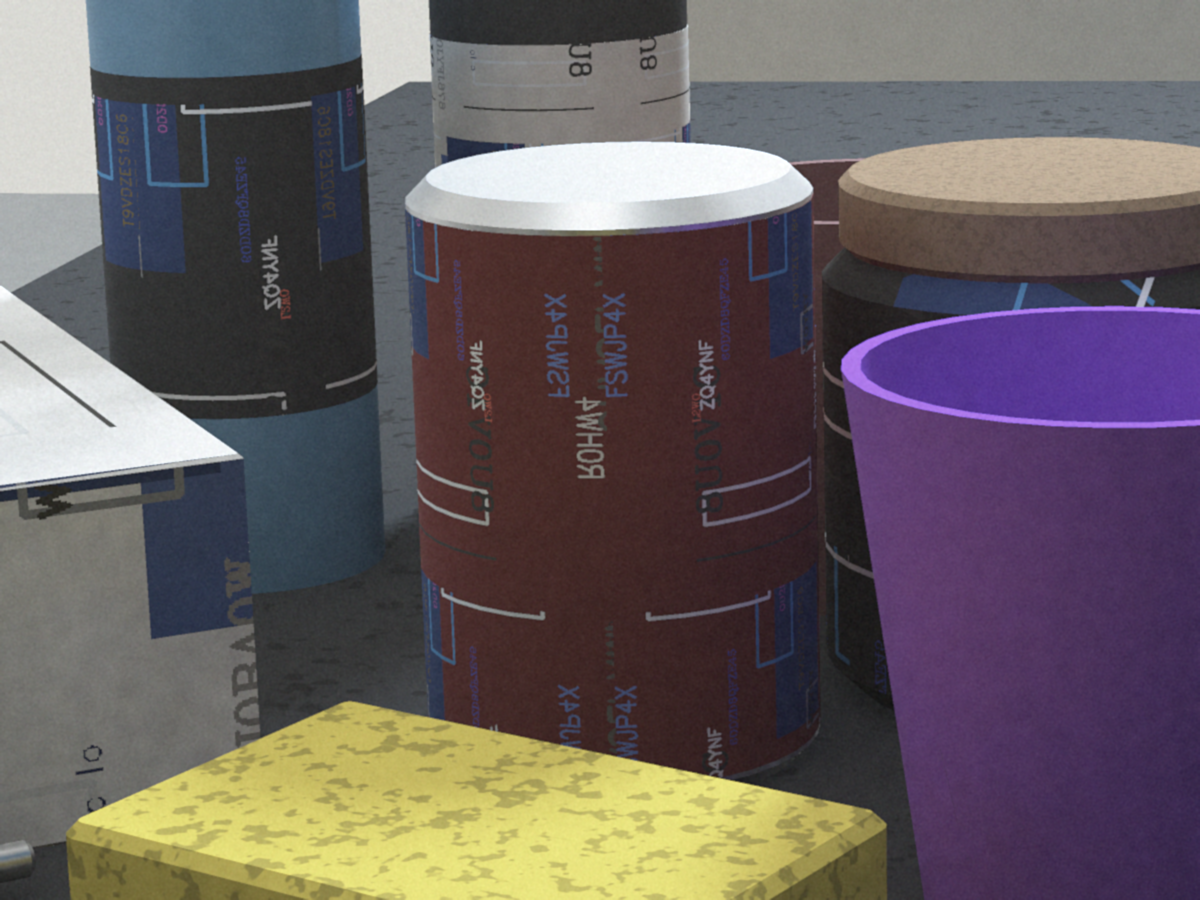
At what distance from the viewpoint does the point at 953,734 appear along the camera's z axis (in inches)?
19.80

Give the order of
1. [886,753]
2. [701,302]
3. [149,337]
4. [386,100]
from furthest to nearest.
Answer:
[386,100] > [149,337] > [886,753] > [701,302]

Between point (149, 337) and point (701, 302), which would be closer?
point (701, 302)

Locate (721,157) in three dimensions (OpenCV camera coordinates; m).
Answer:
(0.022, -0.054, 0.598)

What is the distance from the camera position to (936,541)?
491mm

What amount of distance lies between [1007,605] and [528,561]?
11.2 centimetres

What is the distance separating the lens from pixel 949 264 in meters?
0.593

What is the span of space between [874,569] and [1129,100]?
91.6 centimetres

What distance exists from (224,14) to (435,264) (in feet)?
0.461

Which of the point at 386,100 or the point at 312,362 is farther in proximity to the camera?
the point at 386,100

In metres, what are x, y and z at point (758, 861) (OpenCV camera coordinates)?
(0.022, 0.058, 0.458)

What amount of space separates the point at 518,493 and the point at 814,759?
0.082 meters

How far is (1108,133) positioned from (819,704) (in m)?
0.744

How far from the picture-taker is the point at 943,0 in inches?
207.25

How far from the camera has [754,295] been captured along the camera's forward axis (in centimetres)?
56.5

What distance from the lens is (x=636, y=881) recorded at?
17.81 inches

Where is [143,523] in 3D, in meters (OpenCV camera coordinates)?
(-0.080, 0.013, 0.565)

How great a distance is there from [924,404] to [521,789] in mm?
84

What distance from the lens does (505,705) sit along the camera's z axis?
58.0 centimetres

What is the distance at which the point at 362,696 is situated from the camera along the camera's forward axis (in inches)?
25.48

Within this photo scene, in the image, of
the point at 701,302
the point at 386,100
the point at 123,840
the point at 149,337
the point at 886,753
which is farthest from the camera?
the point at 386,100

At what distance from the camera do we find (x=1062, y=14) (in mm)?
5071
